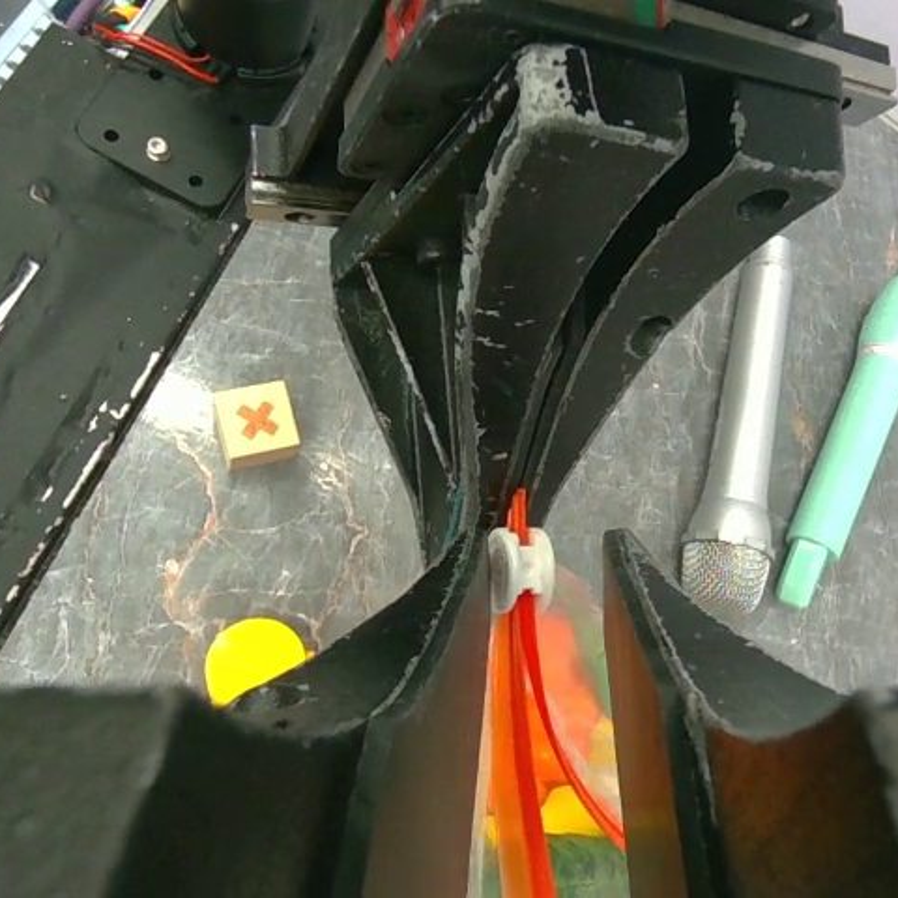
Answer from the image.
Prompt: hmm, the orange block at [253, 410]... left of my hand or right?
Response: left

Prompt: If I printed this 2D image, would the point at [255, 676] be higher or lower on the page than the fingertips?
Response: lower

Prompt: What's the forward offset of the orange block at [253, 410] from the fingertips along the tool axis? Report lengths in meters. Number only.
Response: 0.15

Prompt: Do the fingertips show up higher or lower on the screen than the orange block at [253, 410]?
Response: lower

